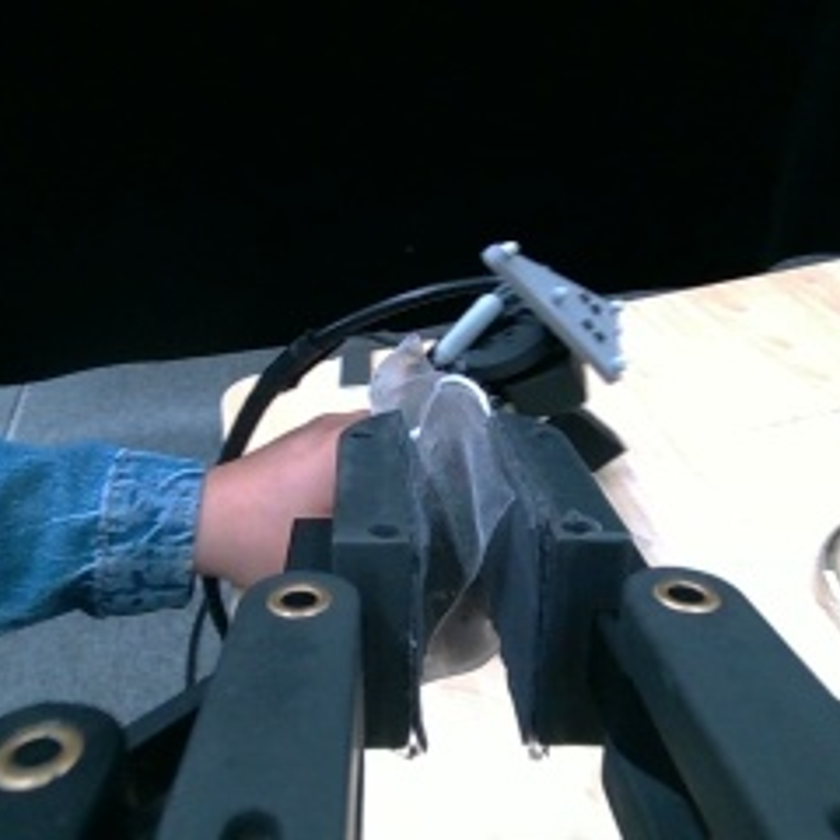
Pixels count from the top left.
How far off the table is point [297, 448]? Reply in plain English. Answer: Its height is 60 mm.
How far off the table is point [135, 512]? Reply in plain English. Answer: Its height is 62 mm.
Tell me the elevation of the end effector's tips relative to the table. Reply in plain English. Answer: The drop is 202 mm.
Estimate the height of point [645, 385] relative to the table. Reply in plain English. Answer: Its height is 0 mm.
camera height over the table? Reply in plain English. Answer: It's 275 mm up.
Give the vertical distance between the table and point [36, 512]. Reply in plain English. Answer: It's 71 mm up.
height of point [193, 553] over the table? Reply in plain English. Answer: It's 40 mm up.
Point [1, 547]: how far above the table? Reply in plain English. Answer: It's 64 mm up.
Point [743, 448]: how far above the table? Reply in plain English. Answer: It's 0 mm up.
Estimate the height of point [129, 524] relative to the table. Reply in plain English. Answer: Its height is 60 mm.
